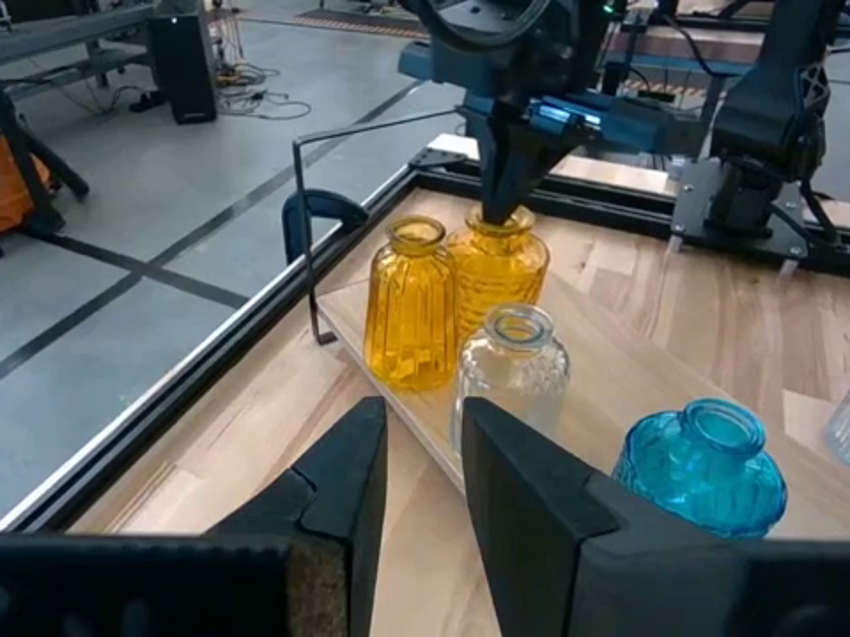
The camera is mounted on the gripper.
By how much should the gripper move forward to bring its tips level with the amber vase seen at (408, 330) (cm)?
24.9 cm

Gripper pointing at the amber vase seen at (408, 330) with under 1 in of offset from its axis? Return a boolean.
False

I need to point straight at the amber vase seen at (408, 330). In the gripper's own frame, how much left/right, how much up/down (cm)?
0.8 cm to the right, 7.5 cm down

